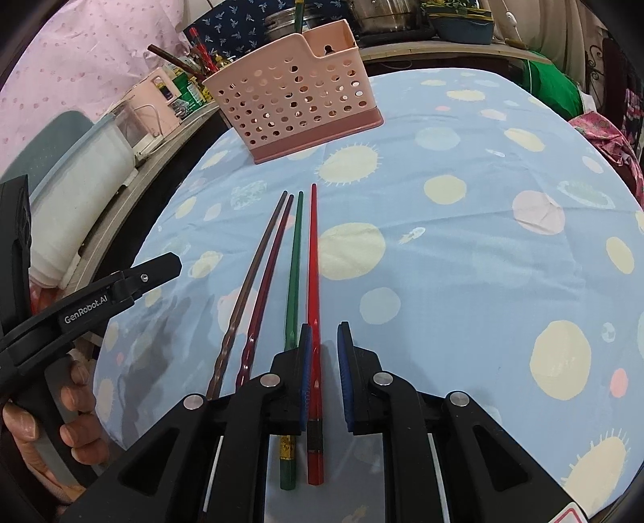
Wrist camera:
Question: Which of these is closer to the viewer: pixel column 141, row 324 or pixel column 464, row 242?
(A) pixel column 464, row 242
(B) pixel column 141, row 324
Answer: A

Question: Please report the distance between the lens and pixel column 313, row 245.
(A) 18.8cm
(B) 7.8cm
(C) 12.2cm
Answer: A

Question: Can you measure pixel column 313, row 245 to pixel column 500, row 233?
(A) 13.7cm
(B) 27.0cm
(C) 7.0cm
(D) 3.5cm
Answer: A

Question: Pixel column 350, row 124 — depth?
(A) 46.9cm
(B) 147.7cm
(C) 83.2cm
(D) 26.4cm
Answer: D

